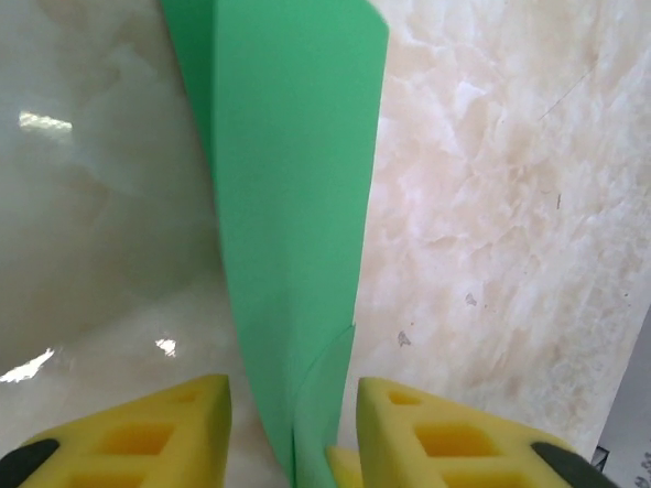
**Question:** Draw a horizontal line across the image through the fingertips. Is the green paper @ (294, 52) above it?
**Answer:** Yes.

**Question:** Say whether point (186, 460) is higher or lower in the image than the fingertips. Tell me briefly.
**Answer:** Point (186, 460) is lower in the image.

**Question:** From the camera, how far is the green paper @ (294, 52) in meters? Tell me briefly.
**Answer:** That's 0.117 metres.

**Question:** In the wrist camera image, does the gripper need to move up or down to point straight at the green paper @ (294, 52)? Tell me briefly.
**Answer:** Looks like up.

